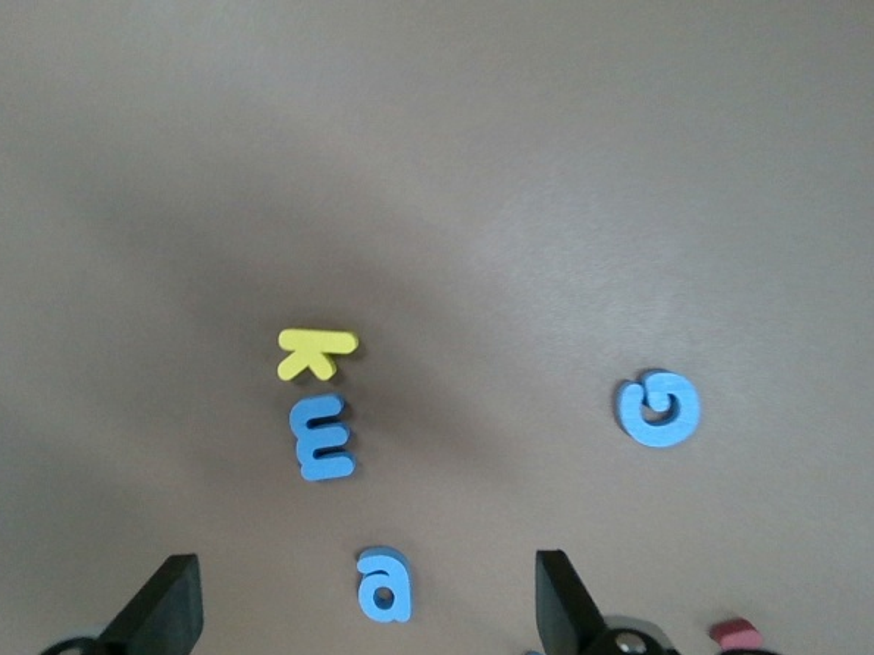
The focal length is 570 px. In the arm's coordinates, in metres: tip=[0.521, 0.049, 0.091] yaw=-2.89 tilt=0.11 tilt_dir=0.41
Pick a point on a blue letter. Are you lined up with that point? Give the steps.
Blue letter: pixel (323, 461)
Going straight down, the gripper lands at: (402, 460)
Gap right in the image ≈ -0.034 m
Gap up in the image ≈ 0.001 m
Image right, in the arm's axes = (cos(yaw), sin(yaw)) = (cos(-2.89), sin(-2.89)) = (-0.969, -0.249)
Image up, in the arm's axes = (-sin(yaw), cos(yaw)) = (0.249, -0.969)
Move = gap right × image right + gap up × image up = -0.034 × (-0.969, -0.249) + 0.001 × (0.249, -0.969) = (0.033, 0.007) m
Goal = tip + move = (0.521, 0.049) + (0.033, 0.007) = (0.554, 0.056) m
Distance to move = √(0.033² + 0.007²) = 0.034 m
Lined up (within 0.02 m)? 0.034 ≥ 0.02, so no
